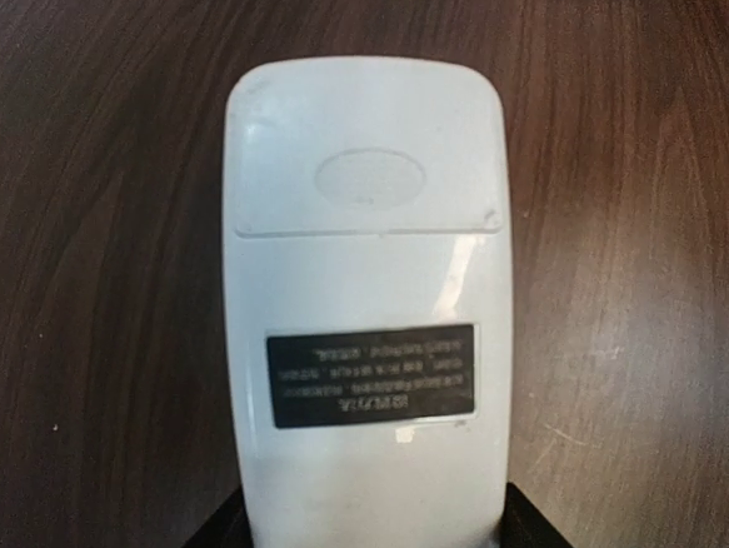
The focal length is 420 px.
Question: Compare the depth of the point at [230, 462] and the point at [420, 514]. Which is farther?
Answer: the point at [230, 462]

Question: Looking at this photo, what's the depth of the point at [680, 164]?
Answer: 11 cm

Question: When you look at this photo, can you tell me which of the two, the point at [203, 355] or the point at [438, 355], is positioned farther away from the camera that took it?
Answer: the point at [203, 355]

